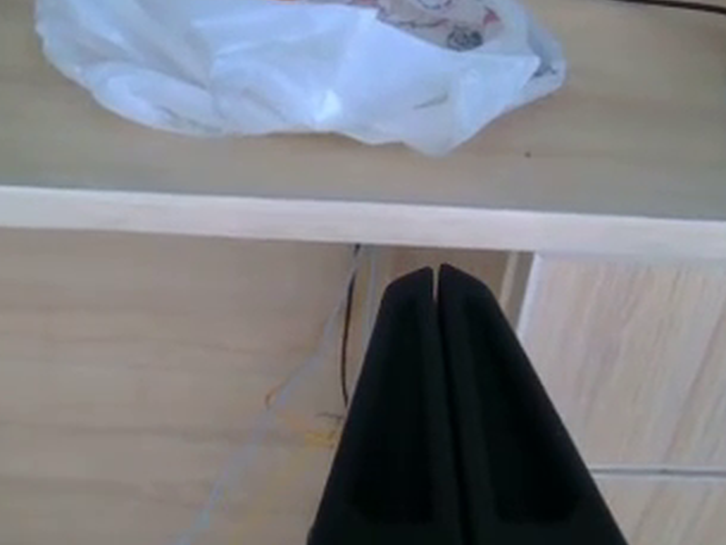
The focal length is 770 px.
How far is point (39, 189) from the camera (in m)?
0.294
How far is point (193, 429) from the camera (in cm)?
101.4
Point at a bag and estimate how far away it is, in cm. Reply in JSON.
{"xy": [405, 55], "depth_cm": 26.2}
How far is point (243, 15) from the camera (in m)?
0.256
